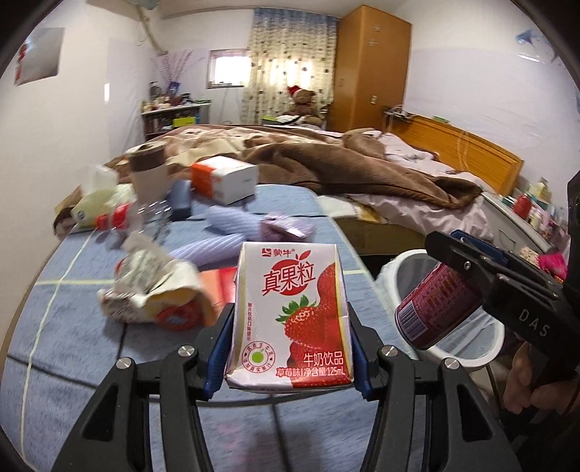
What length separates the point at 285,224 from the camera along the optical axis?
0.29m

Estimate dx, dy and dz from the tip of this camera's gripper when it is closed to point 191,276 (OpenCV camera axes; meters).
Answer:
(-0.089, -0.011, 0.064)

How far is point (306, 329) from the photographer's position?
0.09 m

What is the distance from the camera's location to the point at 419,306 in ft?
0.48

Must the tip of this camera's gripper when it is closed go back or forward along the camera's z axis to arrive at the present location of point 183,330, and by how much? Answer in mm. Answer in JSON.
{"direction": "forward", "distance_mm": 80}

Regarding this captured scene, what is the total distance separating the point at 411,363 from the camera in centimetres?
6.7

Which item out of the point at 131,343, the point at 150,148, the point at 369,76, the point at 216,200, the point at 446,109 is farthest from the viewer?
the point at 369,76

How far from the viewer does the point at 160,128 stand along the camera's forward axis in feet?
6.22

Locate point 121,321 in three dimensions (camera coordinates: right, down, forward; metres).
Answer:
(-0.195, 0.083, 0.201)

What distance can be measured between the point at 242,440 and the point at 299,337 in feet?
0.45

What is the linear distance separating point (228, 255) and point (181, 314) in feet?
0.38

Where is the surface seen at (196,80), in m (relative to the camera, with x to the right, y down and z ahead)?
(-1.068, -2.008, 1.902)

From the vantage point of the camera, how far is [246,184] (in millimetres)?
445

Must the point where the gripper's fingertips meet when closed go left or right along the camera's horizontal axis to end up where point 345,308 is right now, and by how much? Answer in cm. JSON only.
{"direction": "right", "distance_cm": 2.6}

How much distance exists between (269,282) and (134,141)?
8.162 ft

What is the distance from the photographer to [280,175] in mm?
711

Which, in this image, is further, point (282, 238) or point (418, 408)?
point (282, 238)

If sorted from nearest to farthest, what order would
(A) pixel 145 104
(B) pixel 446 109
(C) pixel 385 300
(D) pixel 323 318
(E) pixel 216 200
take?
1. (D) pixel 323 318
2. (C) pixel 385 300
3. (E) pixel 216 200
4. (B) pixel 446 109
5. (A) pixel 145 104

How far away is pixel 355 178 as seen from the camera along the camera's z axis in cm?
71.0

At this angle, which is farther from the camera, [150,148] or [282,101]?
[282,101]

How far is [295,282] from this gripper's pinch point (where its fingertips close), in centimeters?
3.7

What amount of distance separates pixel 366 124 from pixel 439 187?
55.23 inches

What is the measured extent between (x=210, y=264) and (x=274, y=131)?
157.7cm

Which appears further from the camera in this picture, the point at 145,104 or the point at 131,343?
the point at 145,104

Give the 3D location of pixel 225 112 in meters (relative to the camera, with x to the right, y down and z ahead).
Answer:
(-0.731, -1.653, 2.230)

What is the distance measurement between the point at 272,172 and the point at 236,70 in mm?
2298

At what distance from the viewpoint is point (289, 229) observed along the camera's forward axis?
0.933 feet
